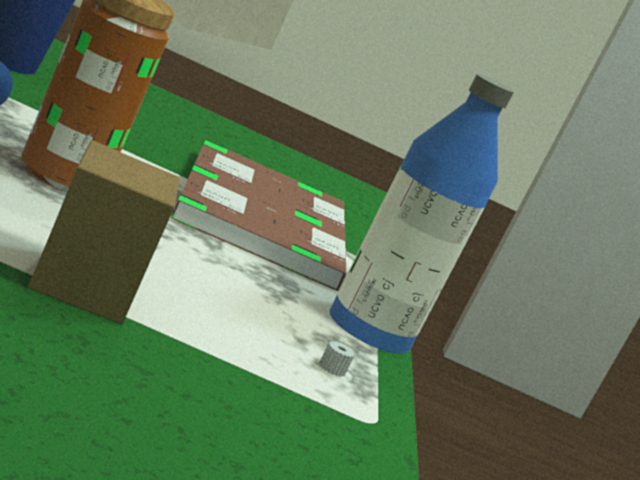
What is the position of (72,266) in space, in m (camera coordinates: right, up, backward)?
(-0.148, -0.016, -0.718)

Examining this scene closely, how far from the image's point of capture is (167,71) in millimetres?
4970

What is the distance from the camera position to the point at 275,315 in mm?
860

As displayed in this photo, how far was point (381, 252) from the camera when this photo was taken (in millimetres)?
877

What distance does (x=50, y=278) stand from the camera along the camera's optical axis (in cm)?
71.9

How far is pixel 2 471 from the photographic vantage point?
0.538m

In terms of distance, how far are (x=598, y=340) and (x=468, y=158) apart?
2468 mm

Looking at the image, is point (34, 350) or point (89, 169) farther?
point (89, 169)

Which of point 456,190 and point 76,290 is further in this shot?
point 456,190

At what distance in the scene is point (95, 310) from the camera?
2.388 ft

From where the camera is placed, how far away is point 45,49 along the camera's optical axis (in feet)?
3.772

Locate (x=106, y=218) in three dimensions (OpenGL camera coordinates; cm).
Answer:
(-12.6, 1.3, -70.9)

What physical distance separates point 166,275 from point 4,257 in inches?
5.05

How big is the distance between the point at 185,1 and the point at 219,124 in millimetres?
4806

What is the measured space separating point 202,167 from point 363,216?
0.730 ft

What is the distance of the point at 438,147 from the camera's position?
0.855m

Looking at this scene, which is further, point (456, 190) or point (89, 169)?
point (456, 190)

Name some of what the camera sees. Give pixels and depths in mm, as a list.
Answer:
- bottle (423, 223): 861 mm
- box (106, 232): 712 mm
